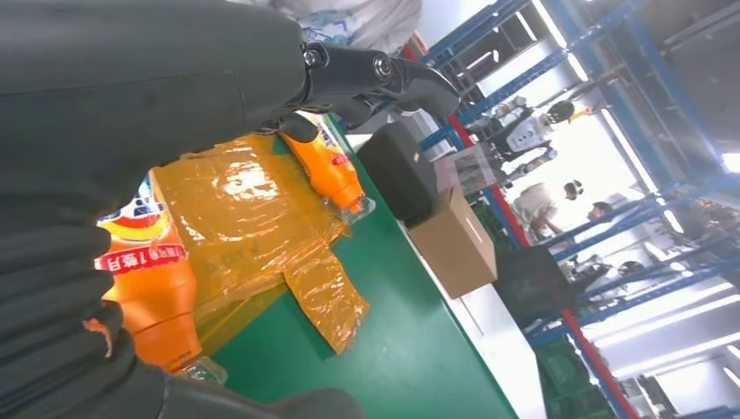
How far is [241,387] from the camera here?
0.32 m
